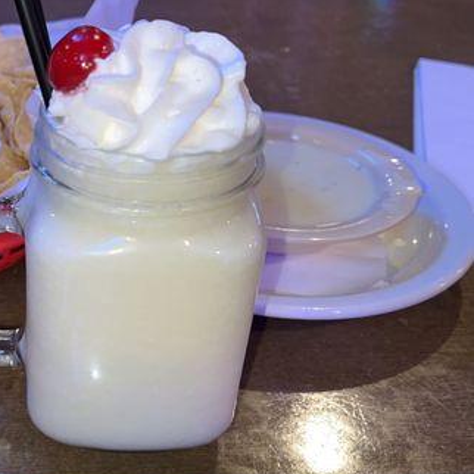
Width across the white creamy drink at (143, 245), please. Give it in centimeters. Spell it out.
eight centimetres

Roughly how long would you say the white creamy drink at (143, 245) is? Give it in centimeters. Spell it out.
fifteen centimetres

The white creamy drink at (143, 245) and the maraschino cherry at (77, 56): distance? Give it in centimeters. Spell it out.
seven centimetres

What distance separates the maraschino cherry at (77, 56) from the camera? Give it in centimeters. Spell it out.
forty-five centimetres

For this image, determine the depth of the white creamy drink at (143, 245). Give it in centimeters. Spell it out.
forty-five centimetres

